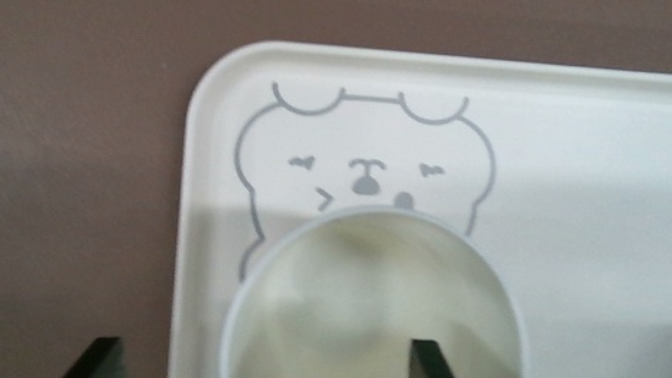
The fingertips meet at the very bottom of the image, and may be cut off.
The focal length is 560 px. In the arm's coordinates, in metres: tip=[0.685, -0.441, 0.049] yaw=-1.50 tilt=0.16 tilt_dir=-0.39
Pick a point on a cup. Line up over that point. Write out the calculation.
Cup: at (330, 309)
Where the gripper would land: (265, 376)
Gap right in the picture ≈ 0.024 m
Gap up in the picture ≈ 0.010 m
Picture right, in the arm's axes = (cos(yaw), sin(yaw)) = (cos(-1.50), sin(-1.50)) = (0.071, -0.997)
Picture up, in the arm's axes = (-sin(yaw), cos(yaw)) = (0.997, 0.071)
Move = gap right × picture right + gap up × picture up = 0.024 × (0.071, -0.997) + 0.010 × (0.997, 0.071) = (0.012, -0.023) m
Goal = tip + move = (0.685, -0.441) + (0.012, -0.023) = (0.697, -0.464) m
Distance to move = √(0.012² + (-0.023)²) = 0.026 m
Lined up already (within 0.02 m)? 0.026 ≥ 0.02, so no
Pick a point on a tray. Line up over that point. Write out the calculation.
Tray: at (603, 186)
Where the gripper would land: (265, 376)
Gap right in the picture ≈ 0.136 m
Gap up in the picture ≈ 0.055 m
Picture right, in the arm's axes = (cos(yaw), sin(yaw)) = (cos(-1.50), sin(-1.50)) = (0.071, -0.997)
Picture up, in the arm's axes = (-sin(yaw), cos(yaw)) = (0.997, 0.071)
Move = gap right × picture right + gap up × picture up = 0.136 × (0.071, -0.997) + 0.055 × (0.997, 0.071) = (0.064, -0.132) m
Goal = tip + move = (0.685, -0.441) + (0.064, -0.132) = (0.749, -0.573) m
Distance to move = √(0.064² + (-0.132)²) = 0.147 m
Lined up already (within 0.02 m)? 0.147 ≥ 0.02, so no
